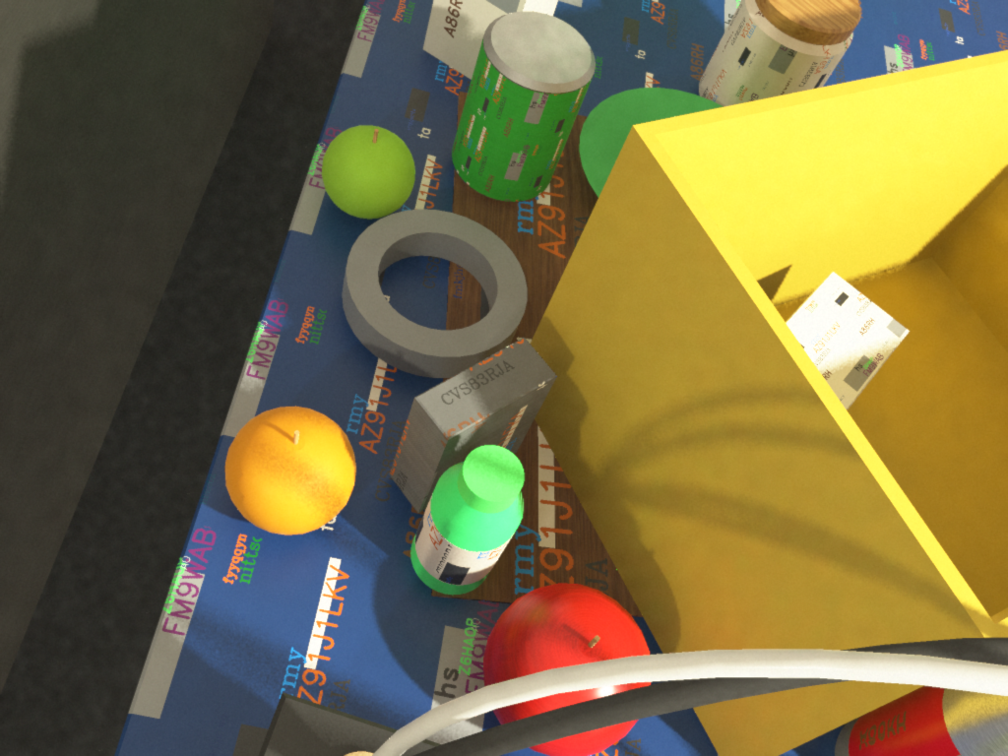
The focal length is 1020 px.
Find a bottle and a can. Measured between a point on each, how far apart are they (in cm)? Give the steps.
Bottle: at (469, 521), depth ≈ 49.1 cm
Can: at (521, 104), depth ≈ 64.0 cm
Difference in the image plane ≈ 24.2 cm
Depth difference = 64.0 − 49.1 = 14.9 cm
Total distance = √(difference in the image plane² + depth difference²) = √(24.2² + 14.9²) = 28.4 cm
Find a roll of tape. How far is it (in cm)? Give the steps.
Pixel: (452, 246)
Edges: (349, 256), (516, 329)
Size in pixels = √((516 − 349)² + (329 − 256)²) = 182 px
Real size ≈ 11.2 cm
Distance = focal length × real size / size in pixels = 1020 × 11.2 / 182 = 62.8 cm
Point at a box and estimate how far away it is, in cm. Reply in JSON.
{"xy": [470, 417], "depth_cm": 51.3}
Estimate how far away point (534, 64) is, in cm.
63.5
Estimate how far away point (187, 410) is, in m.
1.531
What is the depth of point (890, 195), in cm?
64.9
